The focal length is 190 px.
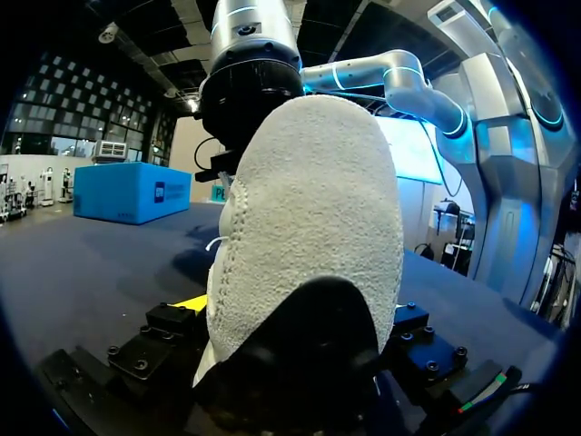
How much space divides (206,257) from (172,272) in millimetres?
65

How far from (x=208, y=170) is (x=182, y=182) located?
0.527 meters

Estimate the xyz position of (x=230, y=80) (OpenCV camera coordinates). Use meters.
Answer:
(-0.031, -0.075, 0.078)

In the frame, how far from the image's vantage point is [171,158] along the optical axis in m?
2.250

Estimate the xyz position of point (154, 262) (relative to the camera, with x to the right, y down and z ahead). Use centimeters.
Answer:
(-16.7, 4.9, 19.3)

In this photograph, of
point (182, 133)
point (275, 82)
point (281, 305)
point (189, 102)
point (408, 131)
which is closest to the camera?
point (281, 305)

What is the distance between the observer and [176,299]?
5.33 inches

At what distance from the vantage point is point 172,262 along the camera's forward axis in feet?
0.671

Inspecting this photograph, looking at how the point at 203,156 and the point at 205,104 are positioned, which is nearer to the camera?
the point at 205,104

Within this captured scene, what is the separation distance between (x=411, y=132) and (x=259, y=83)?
2.047 m

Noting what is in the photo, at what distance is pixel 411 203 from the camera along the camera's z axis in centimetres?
219.5

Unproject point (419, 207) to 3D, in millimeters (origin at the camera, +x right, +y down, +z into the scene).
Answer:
(1731, -198, 2107)

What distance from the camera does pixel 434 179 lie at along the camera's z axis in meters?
1.427

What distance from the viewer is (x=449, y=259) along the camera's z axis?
1742 mm

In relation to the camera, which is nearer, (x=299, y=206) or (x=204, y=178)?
(x=299, y=206)

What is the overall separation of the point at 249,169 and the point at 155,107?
23.081ft

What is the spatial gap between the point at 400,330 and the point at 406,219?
2.736m

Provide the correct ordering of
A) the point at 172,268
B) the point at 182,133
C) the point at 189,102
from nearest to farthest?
1. the point at 172,268
2. the point at 182,133
3. the point at 189,102

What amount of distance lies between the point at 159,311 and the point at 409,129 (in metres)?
2.142

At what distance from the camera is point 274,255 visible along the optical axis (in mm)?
53

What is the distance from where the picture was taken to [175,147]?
2234 mm

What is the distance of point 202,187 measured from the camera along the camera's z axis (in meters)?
2.328

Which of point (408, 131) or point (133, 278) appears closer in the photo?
point (133, 278)
